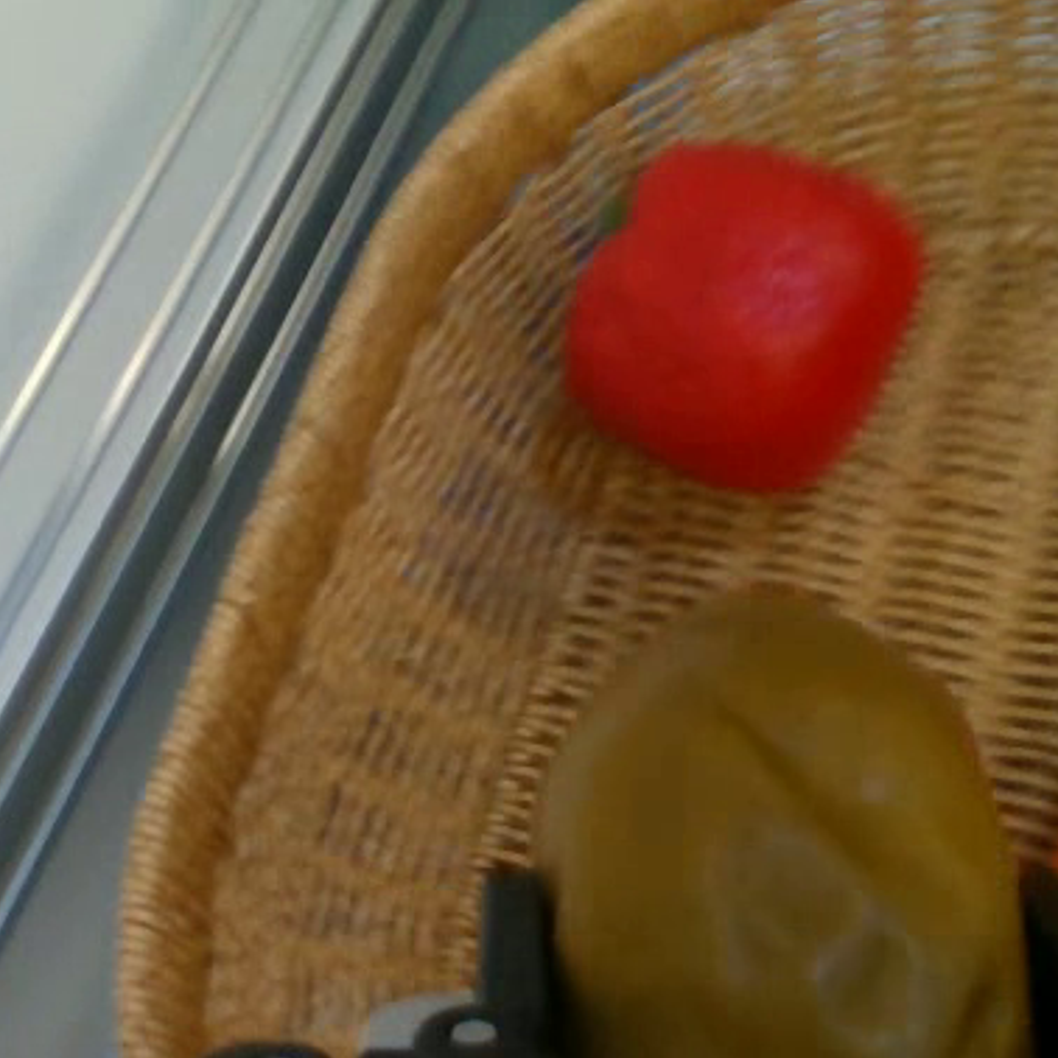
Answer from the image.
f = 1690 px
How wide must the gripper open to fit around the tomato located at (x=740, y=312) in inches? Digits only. 2.6
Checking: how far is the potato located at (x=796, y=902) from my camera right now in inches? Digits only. 6.1
